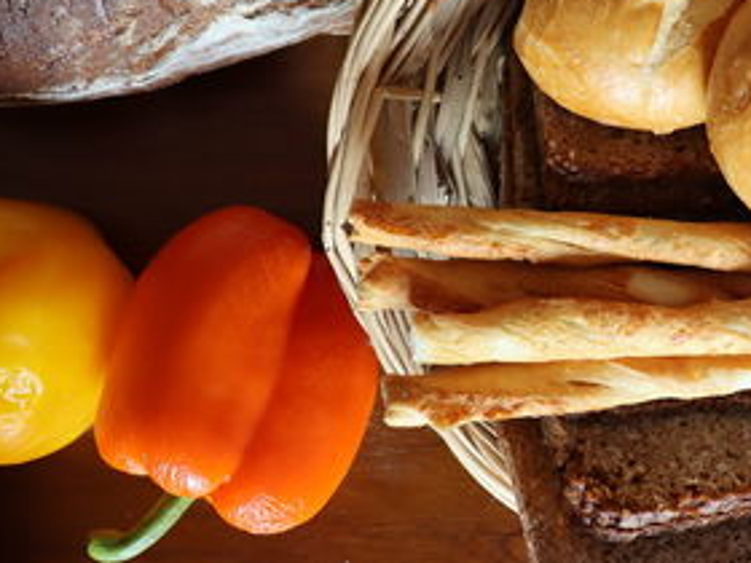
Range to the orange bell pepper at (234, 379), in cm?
Looks like 81.6 cm.

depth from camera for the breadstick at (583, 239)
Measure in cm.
The depth is 68.7 cm.

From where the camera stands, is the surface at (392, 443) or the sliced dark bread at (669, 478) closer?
Should be the sliced dark bread at (669, 478).

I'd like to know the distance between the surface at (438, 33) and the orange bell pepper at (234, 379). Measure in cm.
Looks like 16.8 cm.

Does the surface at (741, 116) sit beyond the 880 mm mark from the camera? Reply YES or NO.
NO

